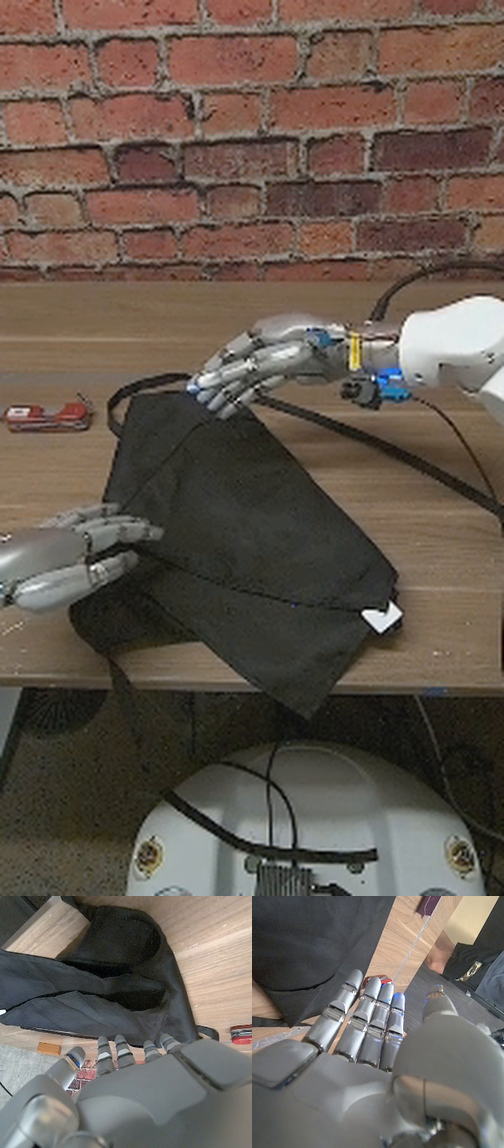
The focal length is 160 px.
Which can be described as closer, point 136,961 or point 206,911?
point 206,911

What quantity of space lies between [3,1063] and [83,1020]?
864mm

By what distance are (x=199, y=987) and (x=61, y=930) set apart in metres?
0.201

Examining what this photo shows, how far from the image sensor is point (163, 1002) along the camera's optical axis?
0.252 metres

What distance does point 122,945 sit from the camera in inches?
7.05

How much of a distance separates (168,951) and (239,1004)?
0.174 meters

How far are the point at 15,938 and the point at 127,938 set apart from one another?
0.148 m

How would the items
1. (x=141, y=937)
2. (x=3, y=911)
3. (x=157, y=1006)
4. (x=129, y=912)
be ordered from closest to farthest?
(x=129, y=912) → (x=141, y=937) → (x=157, y=1006) → (x=3, y=911)

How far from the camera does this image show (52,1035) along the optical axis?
56.9 cm

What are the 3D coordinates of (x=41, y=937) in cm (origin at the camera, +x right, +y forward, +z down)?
(-10.2, 17.8, -9.3)

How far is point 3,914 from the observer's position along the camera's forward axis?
0.923 m

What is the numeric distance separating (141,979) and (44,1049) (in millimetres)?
671

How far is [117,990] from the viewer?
0.786ft

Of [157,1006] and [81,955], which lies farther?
[157,1006]

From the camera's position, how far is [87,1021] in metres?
0.346

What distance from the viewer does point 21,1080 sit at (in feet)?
3.099

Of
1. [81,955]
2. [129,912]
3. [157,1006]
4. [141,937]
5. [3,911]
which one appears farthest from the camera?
[3,911]

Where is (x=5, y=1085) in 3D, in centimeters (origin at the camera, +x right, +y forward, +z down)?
(-73.8, 85.9, 35.8)

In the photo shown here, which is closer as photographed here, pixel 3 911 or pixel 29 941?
pixel 29 941

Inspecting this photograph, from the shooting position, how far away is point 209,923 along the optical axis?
6.26 inches

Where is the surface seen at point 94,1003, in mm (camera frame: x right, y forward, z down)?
(-59, 275, -30)

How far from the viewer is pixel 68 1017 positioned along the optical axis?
335 mm

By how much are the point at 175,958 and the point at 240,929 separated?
0.059m
